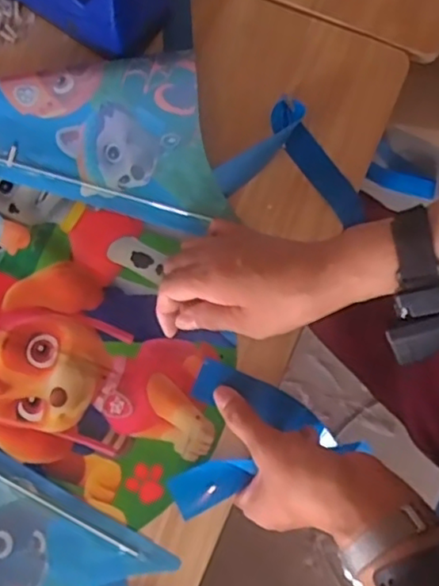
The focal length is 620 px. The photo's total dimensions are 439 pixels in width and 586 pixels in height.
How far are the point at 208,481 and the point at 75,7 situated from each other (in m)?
0.394

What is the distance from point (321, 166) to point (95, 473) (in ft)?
1.007

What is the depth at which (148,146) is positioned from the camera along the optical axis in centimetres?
52.1

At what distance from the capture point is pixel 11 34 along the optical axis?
551 millimetres

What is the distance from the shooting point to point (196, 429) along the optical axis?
49.3cm

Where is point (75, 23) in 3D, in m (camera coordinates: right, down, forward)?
(-0.126, -0.236, 0.527)

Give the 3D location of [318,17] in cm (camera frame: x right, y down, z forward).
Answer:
(9.1, -25.3, 56.1)

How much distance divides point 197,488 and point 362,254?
215 mm

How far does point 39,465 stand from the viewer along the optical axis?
48.7 cm

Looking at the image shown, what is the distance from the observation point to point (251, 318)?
1.460 ft

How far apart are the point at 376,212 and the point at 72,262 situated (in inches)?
12.29

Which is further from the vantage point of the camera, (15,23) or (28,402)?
(15,23)

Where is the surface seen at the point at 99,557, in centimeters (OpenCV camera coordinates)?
(-9.0, 19.6, 47.6)

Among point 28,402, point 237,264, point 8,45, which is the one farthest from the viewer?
point 8,45

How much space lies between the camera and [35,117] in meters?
0.517

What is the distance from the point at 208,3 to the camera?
56.6 centimetres

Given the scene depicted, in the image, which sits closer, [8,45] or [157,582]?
[157,582]

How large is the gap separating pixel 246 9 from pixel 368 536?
0.447 m

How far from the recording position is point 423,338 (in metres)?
0.411

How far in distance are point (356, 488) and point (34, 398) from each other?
9.95 inches

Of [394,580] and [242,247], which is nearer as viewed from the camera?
[394,580]

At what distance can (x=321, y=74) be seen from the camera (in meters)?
0.559

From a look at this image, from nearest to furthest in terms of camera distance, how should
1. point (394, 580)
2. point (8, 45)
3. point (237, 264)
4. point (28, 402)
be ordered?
point (394, 580) → point (237, 264) → point (28, 402) → point (8, 45)
